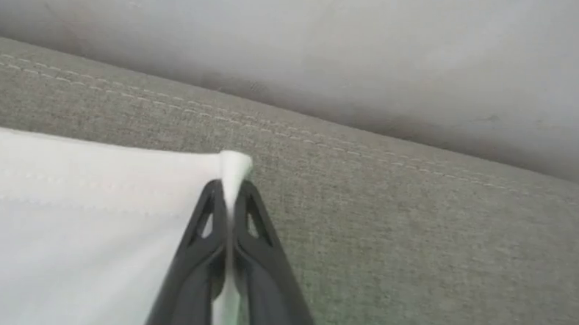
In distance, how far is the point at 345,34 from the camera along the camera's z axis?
0.638 feet

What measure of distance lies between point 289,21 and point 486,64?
10.6cm

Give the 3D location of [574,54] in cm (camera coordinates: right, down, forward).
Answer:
(13.6, -5.2, 19.0)

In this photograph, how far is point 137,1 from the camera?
0.186 metres

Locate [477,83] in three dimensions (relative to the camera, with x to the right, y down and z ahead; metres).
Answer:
(0.104, -0.045, 0.219)

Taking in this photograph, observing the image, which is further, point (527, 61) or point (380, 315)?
point (527, 61)

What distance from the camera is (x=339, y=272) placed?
0.129 metres

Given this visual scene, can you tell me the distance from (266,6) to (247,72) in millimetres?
51

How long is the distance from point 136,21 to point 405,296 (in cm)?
19.4

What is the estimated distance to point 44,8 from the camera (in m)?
0.195

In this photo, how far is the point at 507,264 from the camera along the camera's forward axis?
15.2 centimetres

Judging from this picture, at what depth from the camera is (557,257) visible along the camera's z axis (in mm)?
161

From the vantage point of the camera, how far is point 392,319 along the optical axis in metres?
0.129

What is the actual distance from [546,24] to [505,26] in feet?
0.050

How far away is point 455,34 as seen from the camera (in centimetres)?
18.6

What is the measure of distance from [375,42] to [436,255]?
11.2cm

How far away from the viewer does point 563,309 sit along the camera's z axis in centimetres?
15.3

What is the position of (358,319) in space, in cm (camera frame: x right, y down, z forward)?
(2.2, 5.1, 12.5)
